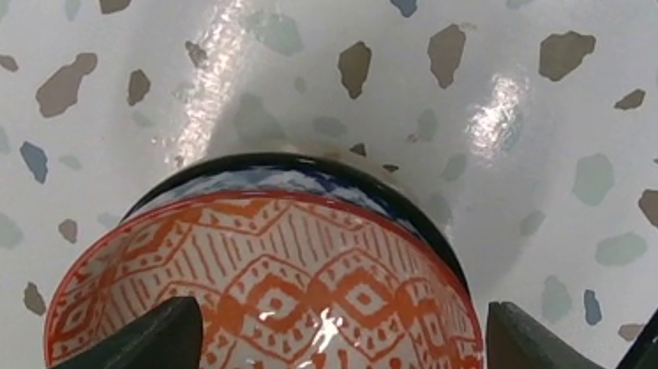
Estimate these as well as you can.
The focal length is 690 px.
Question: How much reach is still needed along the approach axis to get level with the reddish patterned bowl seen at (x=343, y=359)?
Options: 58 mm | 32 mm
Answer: 32 mm

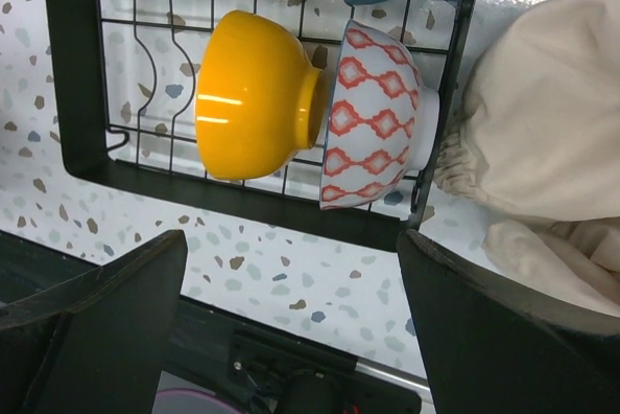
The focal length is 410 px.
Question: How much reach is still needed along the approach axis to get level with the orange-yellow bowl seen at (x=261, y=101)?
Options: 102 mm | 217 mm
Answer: 102 mm

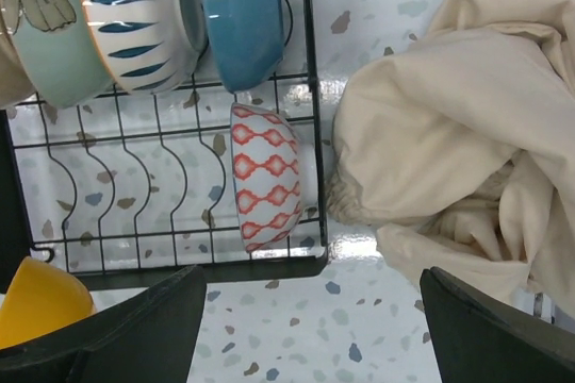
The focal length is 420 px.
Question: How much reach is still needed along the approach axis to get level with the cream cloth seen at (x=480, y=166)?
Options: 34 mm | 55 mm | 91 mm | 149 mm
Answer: 149 mm

